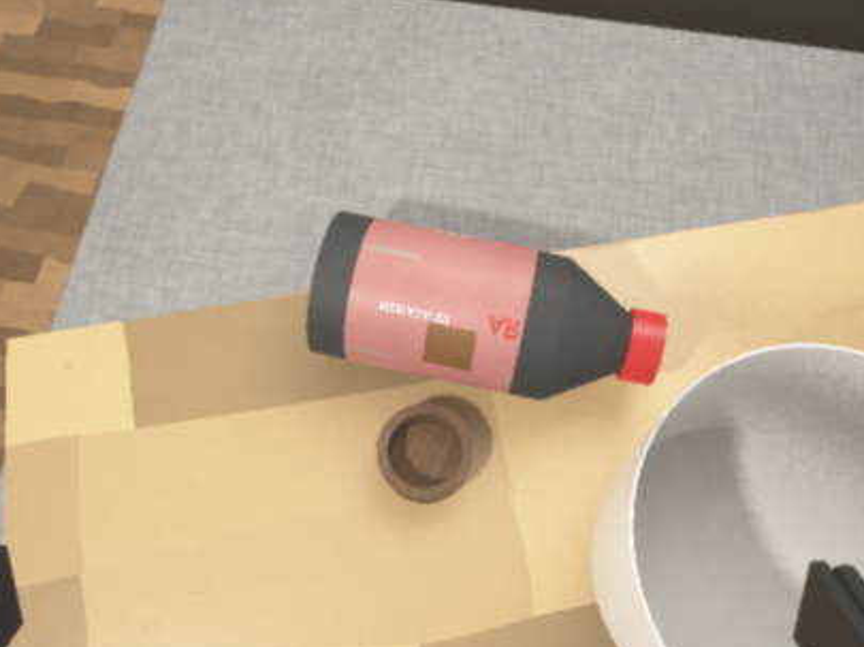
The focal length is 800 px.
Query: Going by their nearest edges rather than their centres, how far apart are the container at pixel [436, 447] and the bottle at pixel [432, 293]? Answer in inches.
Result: 0.4
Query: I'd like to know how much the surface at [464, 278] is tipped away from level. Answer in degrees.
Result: 1
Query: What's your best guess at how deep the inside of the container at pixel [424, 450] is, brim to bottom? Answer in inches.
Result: 0.5
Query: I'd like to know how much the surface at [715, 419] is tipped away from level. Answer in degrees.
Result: 85
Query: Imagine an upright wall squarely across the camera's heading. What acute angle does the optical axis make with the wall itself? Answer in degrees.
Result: 21
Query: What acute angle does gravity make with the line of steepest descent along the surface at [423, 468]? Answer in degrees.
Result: 90
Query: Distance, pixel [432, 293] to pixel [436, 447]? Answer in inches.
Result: 2.9
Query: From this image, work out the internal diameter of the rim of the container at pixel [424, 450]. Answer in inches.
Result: 1.2
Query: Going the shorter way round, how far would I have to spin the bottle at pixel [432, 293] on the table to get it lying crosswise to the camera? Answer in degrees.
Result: 13
